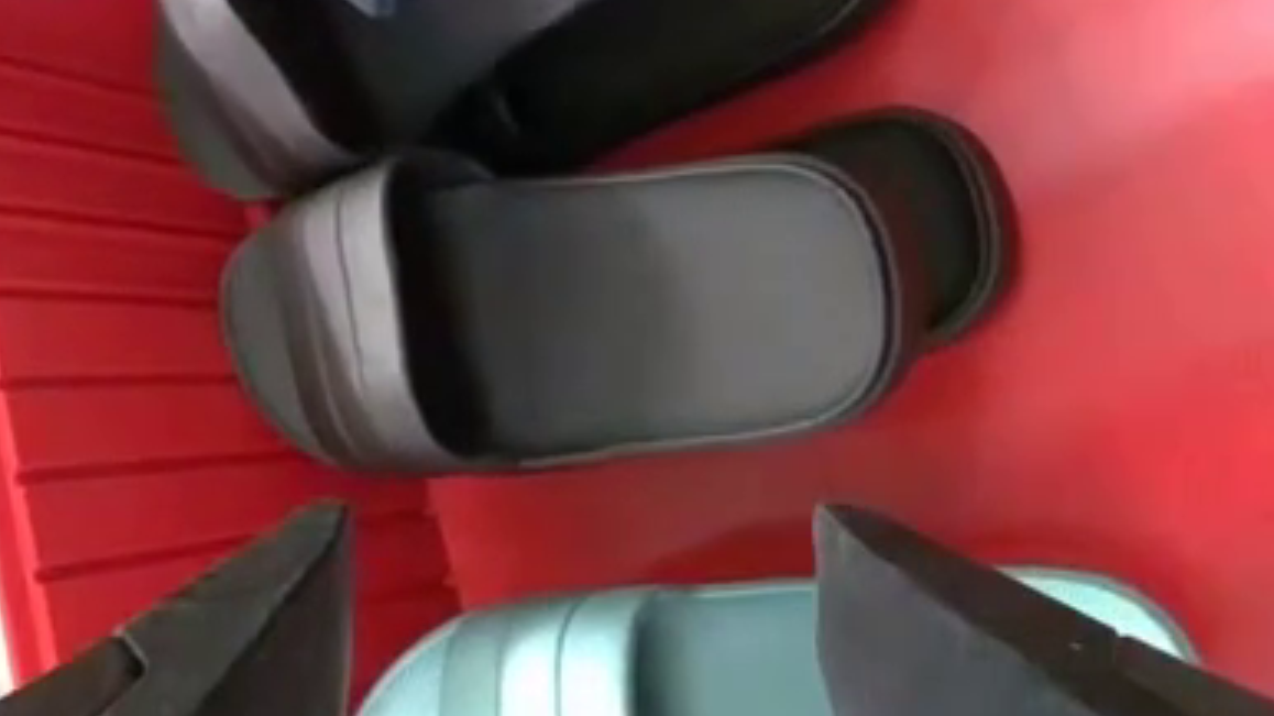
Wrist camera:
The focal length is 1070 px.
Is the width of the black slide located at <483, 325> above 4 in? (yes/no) no
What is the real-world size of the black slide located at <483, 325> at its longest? 10.5 in
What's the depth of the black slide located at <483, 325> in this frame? 13.2 in
